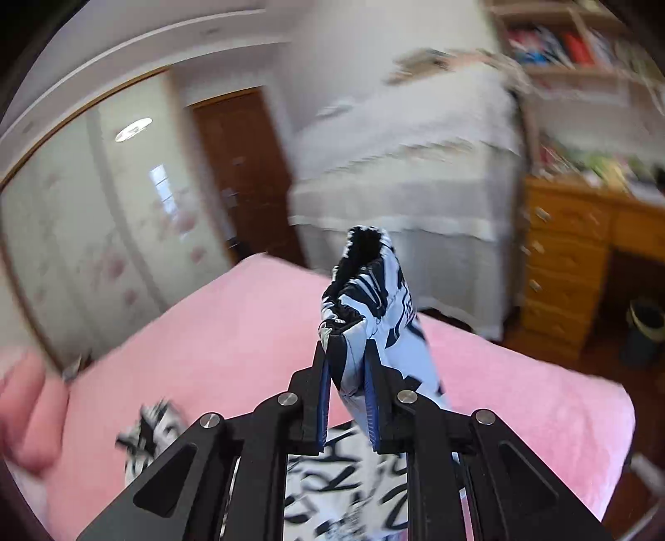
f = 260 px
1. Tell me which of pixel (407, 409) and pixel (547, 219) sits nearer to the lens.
pixel (407, 409)
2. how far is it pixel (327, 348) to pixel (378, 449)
~52 mm
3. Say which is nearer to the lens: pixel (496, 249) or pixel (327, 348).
pixel (327, 348)
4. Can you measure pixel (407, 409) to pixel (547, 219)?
~1023 mm
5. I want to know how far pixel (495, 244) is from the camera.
~864 mm
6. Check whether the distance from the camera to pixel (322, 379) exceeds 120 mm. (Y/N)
N
